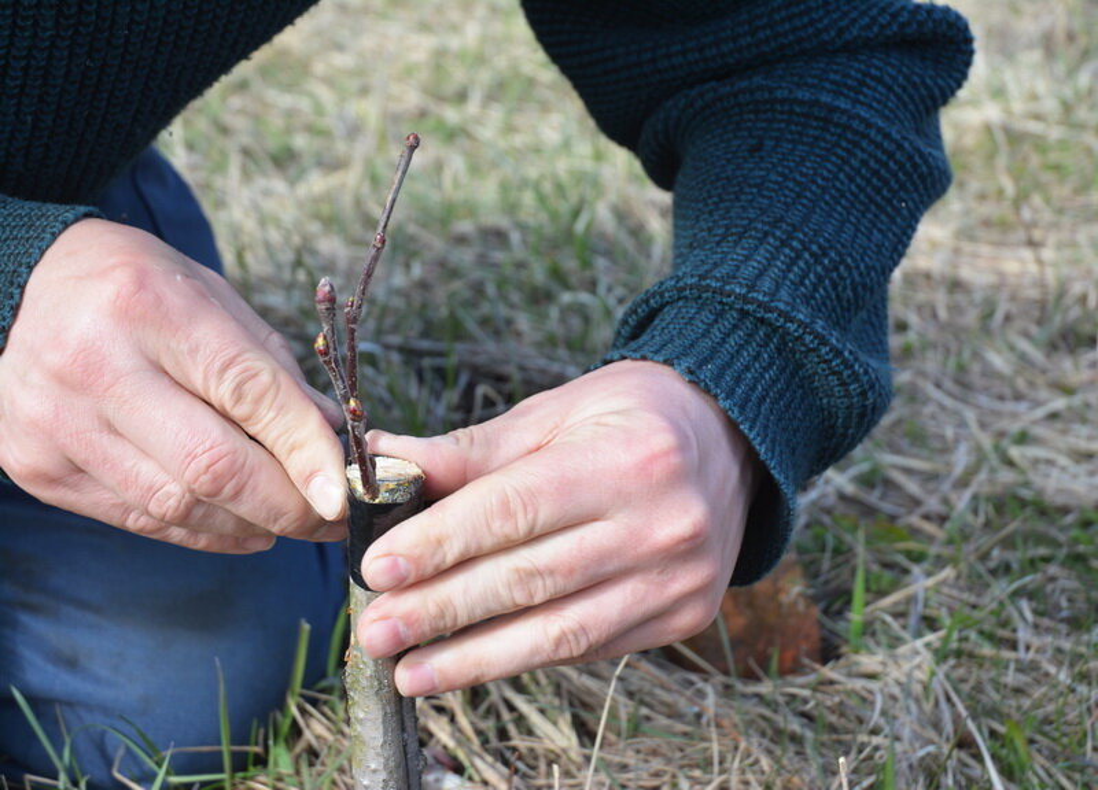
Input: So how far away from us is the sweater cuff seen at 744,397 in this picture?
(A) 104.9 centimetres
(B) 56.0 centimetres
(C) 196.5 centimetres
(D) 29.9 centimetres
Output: (B)
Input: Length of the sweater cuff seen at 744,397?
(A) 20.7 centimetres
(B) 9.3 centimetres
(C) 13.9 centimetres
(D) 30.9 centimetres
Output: (B)
